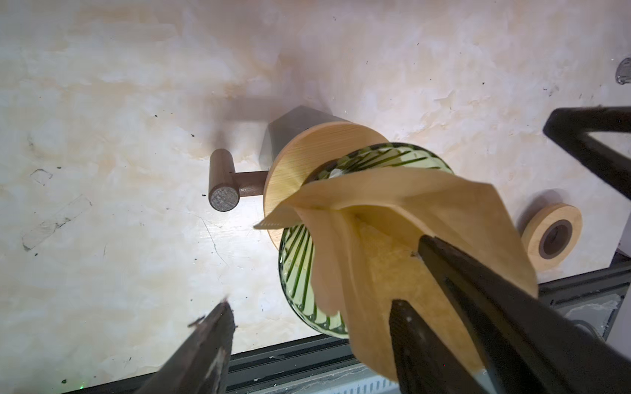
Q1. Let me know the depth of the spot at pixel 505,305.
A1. 7.8 centimetres

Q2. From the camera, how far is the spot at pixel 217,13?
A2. 19.7 centimetres

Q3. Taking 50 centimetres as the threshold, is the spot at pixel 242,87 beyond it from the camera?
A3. No

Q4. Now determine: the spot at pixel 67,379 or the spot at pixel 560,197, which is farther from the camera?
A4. The spot at pixel 560,197

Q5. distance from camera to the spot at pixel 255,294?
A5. 30.2 centimetres

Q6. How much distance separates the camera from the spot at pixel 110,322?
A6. 26.6 centimetres

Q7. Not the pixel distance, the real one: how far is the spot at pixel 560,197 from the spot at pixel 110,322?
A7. 61.9 centimetres

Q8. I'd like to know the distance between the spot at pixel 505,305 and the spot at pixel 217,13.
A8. 25.3 centimetres

